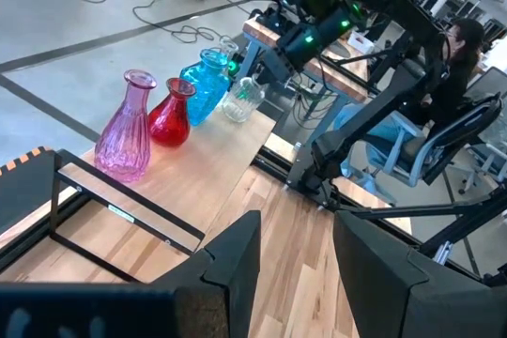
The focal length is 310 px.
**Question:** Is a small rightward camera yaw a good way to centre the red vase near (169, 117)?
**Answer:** no

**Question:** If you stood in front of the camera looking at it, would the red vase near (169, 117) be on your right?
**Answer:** yes

